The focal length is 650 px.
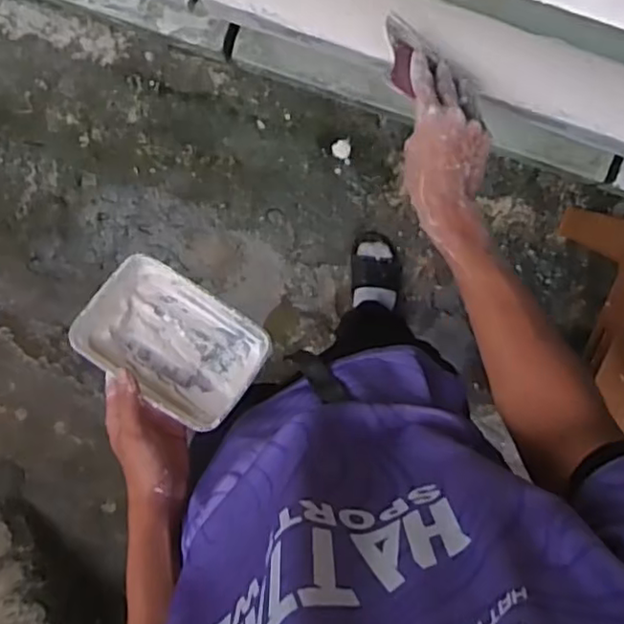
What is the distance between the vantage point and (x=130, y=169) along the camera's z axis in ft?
4.946

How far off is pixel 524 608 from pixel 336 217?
1.282m

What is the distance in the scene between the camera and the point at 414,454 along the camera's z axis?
475 mm

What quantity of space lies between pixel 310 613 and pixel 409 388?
281 millimetres

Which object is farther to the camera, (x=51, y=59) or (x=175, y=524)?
(x=51, y=59)

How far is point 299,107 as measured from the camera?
1.467 m

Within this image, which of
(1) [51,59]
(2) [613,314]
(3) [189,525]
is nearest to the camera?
(3) [189,525]

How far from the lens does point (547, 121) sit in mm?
729

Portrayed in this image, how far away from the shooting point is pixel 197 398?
2.055 feet

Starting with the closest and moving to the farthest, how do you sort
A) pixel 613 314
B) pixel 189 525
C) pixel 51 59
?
pixel 189 525 < pixel 613 314 < pixel 51 59

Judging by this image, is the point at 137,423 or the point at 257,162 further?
the point at 257,162

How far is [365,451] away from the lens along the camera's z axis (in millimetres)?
488

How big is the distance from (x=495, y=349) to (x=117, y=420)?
33.8 centimetres

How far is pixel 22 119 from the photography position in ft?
4.927

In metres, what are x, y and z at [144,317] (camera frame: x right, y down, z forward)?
(-0.168, 0.005, 0.648)

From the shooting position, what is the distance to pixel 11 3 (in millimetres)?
1435

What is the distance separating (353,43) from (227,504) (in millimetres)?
510

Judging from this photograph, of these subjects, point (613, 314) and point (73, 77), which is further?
point (73, 77)

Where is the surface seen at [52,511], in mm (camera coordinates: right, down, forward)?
(-634, 487, 1579)

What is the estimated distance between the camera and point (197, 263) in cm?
154.1

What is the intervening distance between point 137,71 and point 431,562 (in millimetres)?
1371

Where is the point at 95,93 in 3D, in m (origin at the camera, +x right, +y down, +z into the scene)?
(-0.492, -0.496, 1.468)

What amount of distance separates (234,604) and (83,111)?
52.41 inches
